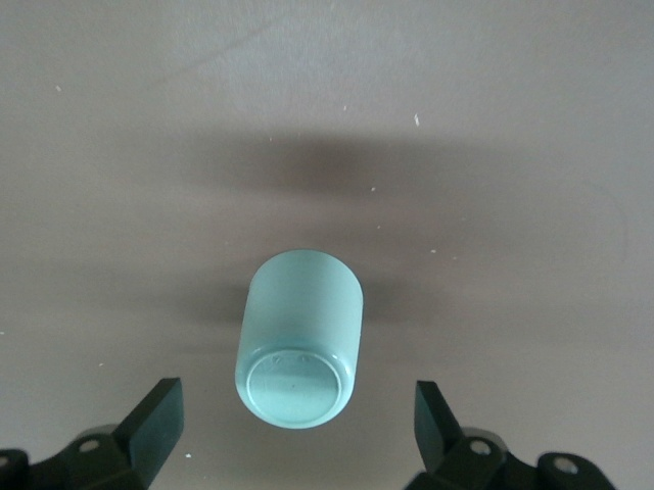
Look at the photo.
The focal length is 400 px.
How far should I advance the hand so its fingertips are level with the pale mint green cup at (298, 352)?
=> 1.3 cm or so.
